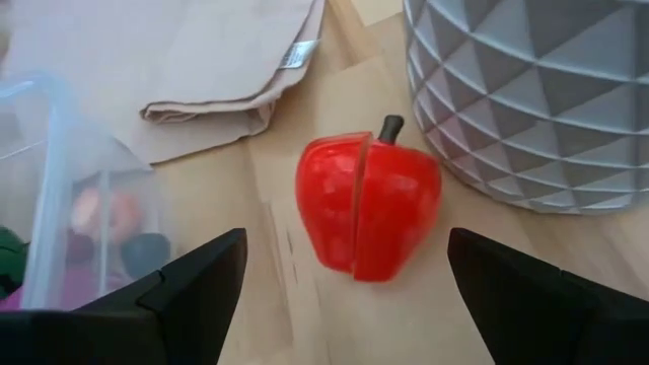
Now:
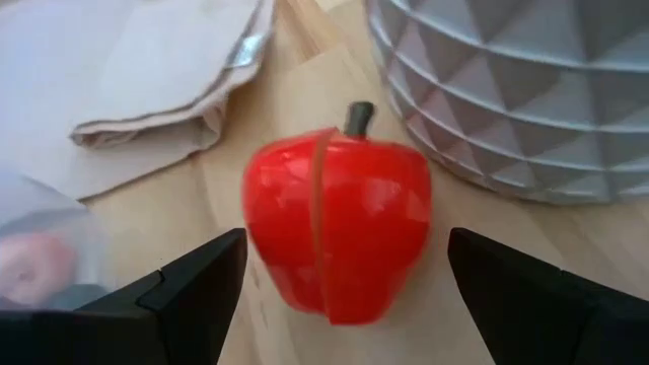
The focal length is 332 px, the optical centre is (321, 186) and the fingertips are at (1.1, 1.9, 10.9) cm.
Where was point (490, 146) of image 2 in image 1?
[488, 161]
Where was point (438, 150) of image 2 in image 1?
[449, 159]
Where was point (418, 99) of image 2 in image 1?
[438, 119]
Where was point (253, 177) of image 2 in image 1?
[306, 166]
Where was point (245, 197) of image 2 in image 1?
[299, 181]
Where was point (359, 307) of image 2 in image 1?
[376, 267]
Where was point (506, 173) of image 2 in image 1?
[499, 183]
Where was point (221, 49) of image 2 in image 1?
[275, 51]
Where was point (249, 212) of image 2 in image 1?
[301, 192]
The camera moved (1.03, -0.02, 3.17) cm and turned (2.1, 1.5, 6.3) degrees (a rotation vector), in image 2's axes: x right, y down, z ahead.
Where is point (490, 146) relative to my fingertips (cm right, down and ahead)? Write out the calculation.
Match in image 1: (488, 161)
Lens distortion: small
Without the rotation = (488, 161) rotated by (-2.1, -1.5, -6.3) degrees = (474, 156)
Parallax in x = 474 - 490 = -16 px
Pixels from centre = 474 - 321 = 153 px
Depth = (focal length * move right - pixels from centre * move ahead) / parallax = (332 * 1.03 - 153 * 3.17) / (-16) = (341.96 - 485.01) / (-16) = -143.05 / (-16) = 8.9 cm
Right of the camera = (x - centre x) * depth / focal length = (490 - 321) * 8.9 / 332 = 4.5 cm
Down from the camera = (y - centre y) * depth / focal length = (146 - 186) * 8.9 / 332 = -1.1 cm
Offset = (right, down, depth) - fingertips = (4.5, -1.1, 8.9) - (1.1, 1.9, 10.9) = (3.4, -3.0, -2.0) cm
Would closing now pinch that exact spot? no
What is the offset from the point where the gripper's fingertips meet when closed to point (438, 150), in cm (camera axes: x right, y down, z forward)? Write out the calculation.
Match in image 1: (449, 159)
Lens distortion: small
Without the rotation = (449, 159) rotated by (-2.1, -1.5, -6.3) degrees = (436, 158)
Parallax in y = 158 - 150 = 8 px, too small to triangulate
Depth: about 11.3 cm
Right of the camera = (x - centre x) * depth / focal length = (438 - 321) * 11.3 / 332 = 4.0 cm
Down from the camera = (y - centre y) * depth / focal length = (150 - 186) * 11.3 / 332 = -1.2 cm
Offset = (right, down, depth) - fingertips = (4.0, -1.2, 11.3) - (1.1, 1.9, 10.9) = (2.9, -3.1, 0.4) cm
Would closing now pinch that exact spot? no
